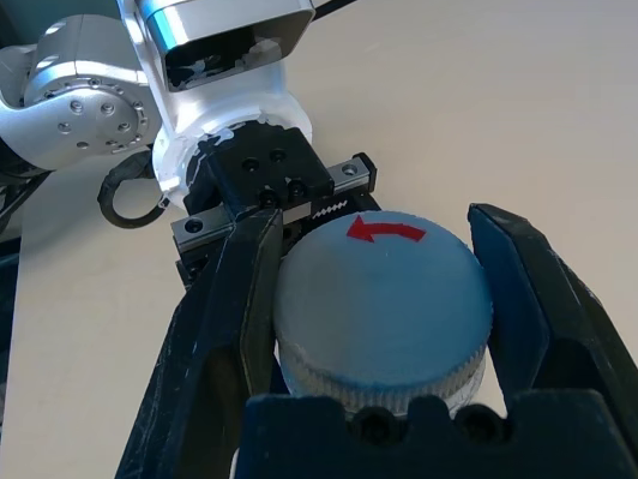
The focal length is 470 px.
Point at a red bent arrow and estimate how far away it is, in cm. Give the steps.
Position in the image: (360, 231)
Endpoints: (351, 226), (420, 238)
Span in the image = √((420 − 351)² + (238 − 226)²) = 70 px
Physical span ≈ 1.8 cm
Depth = focal length × physical span ÷ span in the image = 470 × 1.8 ÷ 70 = 12.1 cm
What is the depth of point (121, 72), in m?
0.213
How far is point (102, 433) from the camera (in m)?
0.255
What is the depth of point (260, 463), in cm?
5.6
